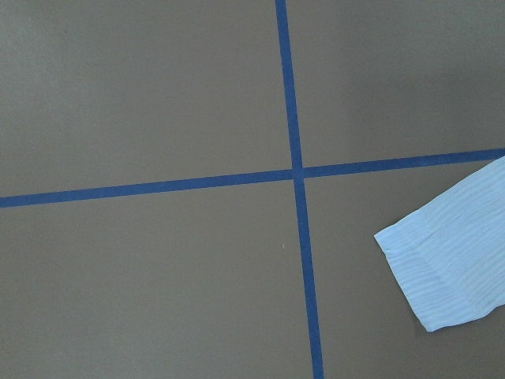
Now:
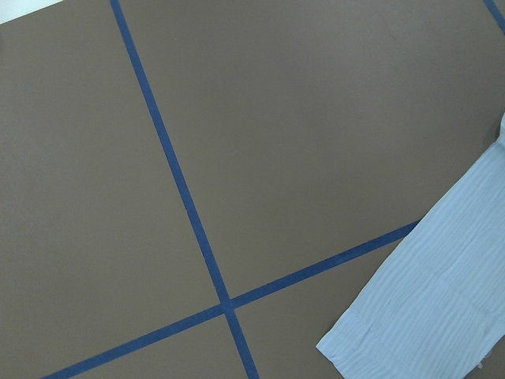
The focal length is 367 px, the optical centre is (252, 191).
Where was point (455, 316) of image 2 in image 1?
out of view
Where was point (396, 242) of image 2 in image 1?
[487, 161]
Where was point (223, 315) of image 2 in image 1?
[292, 180]
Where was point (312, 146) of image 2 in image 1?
[434, 37]
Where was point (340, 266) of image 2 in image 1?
[423, 168]
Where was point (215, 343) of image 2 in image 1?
[277, 205]
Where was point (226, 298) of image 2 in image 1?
[300, 165]
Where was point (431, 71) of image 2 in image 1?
out of view
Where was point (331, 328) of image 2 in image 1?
[394, 223]
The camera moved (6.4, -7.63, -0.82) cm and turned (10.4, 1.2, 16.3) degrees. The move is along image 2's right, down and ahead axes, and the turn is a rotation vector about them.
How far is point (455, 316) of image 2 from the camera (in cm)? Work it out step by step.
Match in image 1: out of view, so can't triangulate
Estimated depth ≈ 34.8 cm
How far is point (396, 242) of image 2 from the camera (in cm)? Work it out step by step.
Match in image 1: (487, 161)
Lens distortion: small
Corrected for the turn = (487, 161) rotated by (-10.4, -1.2, -16.3) degrees = (465, 165)
Disparity in y = 165 - 242 = -77 px
Pixels from centre = 165 - 191 = -26 px
Depth = (focal length · move down - pixels from centre · move ahead) / disparity = (367 · (-7.63) - (-26) · (-0.82)) / (-77) = (-2800.21 - 21.32) / (-77) = -2821.53 / (-77) = 36.6 cm
